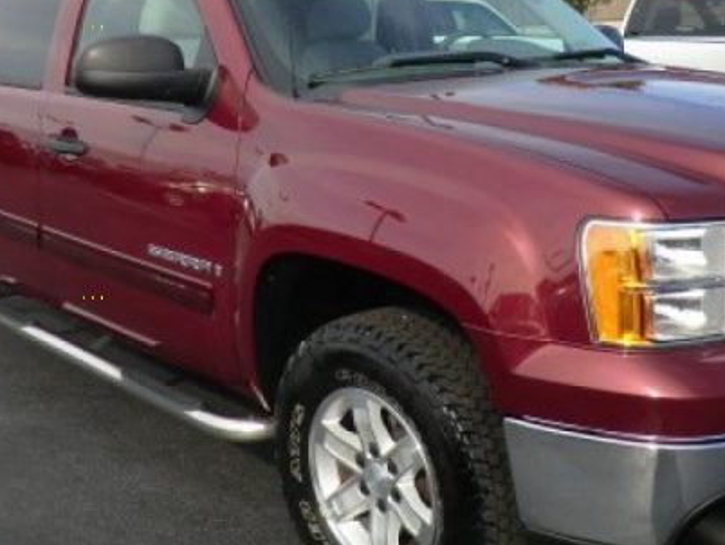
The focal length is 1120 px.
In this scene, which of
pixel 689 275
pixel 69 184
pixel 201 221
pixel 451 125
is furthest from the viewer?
pixel 69 184

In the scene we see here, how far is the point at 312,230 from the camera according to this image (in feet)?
9.30

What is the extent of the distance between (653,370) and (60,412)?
304 cm

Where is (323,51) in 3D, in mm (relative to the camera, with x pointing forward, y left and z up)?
(3314, 114, 655)

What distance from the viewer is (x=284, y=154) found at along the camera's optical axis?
9.81ft

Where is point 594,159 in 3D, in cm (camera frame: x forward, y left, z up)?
(246, -51, 25)

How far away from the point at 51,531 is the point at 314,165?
5.02 feet

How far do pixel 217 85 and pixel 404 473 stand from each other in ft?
4.07

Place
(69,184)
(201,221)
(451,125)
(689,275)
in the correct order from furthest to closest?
(69,184), (201,221), (451,125), (689,275)

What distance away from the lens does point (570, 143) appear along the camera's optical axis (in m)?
2.57

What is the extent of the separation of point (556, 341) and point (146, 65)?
1.47 m

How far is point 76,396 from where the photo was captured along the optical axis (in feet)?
15.9

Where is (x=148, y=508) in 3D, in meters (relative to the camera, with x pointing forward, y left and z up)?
(3.74, 0.69, -0.76)

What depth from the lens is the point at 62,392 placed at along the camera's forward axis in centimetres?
491

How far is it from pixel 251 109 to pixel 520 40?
3.57ft

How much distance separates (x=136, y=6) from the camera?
3839 mm

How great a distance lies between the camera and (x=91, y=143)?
3739 mm

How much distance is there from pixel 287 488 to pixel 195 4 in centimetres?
148

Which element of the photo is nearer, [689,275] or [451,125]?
[689,275]

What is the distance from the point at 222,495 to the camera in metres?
3.81

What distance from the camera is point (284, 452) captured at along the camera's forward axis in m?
3.10

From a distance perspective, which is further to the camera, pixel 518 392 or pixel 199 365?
pixel 199 365

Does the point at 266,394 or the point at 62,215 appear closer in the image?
the point at 266,394
